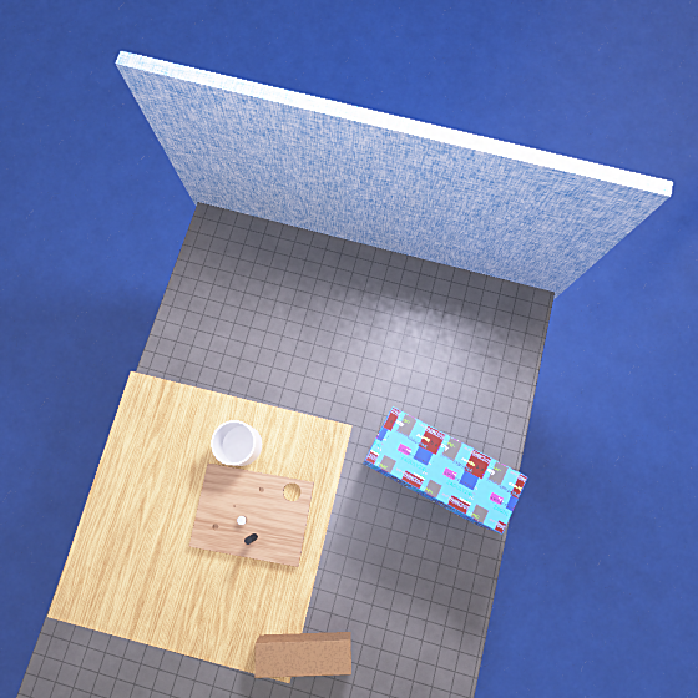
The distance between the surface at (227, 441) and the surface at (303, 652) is 0.355 m.
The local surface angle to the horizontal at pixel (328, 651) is 0°.
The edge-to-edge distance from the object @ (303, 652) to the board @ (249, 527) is 0.103 m.
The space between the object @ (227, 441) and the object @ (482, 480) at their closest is 0.178 m.
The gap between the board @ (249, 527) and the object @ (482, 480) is 0.089 m.
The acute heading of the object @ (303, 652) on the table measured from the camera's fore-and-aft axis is 89°.
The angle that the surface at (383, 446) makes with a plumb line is 89°.
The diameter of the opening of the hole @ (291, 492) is 0.031 m.
